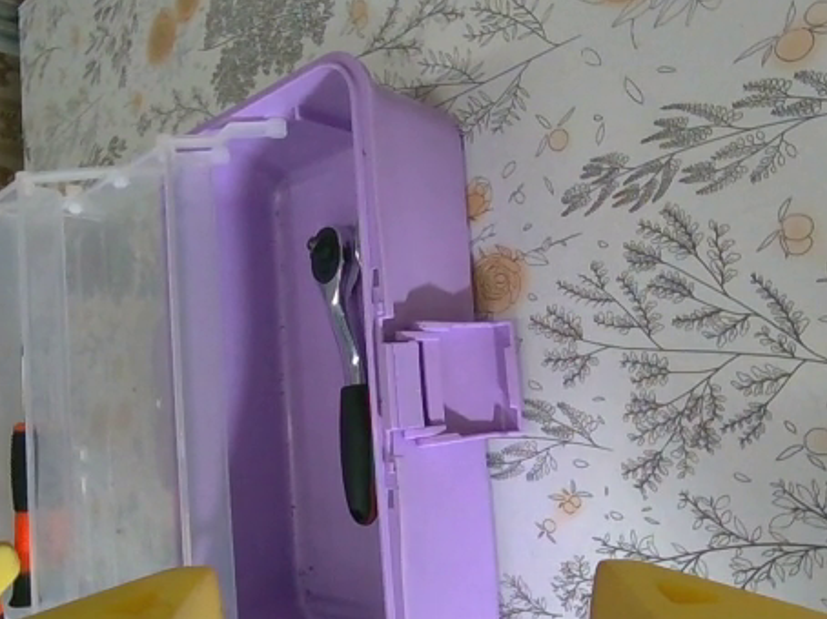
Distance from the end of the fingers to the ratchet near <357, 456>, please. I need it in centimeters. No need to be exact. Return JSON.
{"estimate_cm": 25}
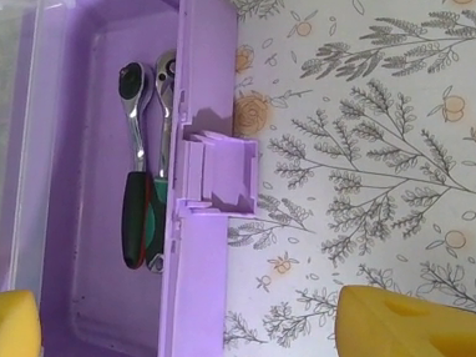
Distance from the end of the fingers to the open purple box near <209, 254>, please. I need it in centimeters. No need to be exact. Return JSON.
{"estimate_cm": 20}
